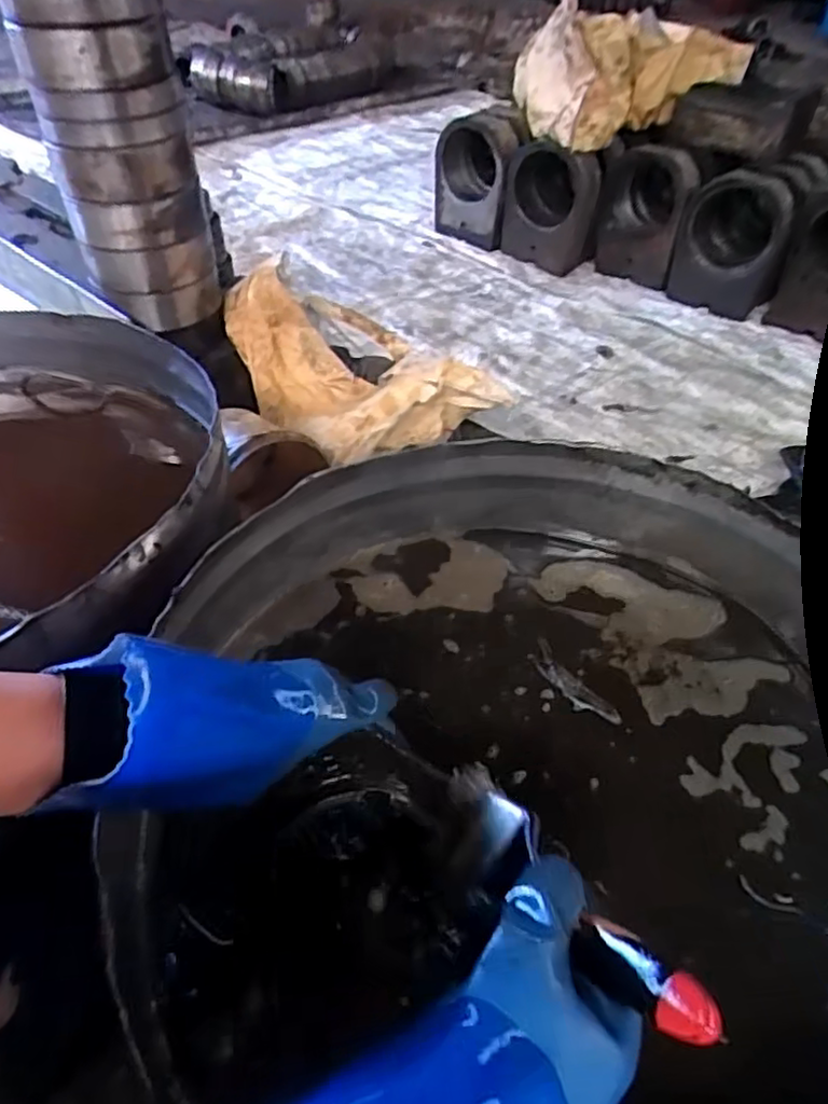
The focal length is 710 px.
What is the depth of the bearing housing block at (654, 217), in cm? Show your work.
Edges: (670, 146), (621, 279)
Physical size ≈ 30.7 cm
Apparent size = √((670 − 621)² + (279 − 146)²) = 142 px
Distance from the camera = focal length × physical size ÷ apparent size = 710 × 30.7 ÷ 142 = 153.5 cm
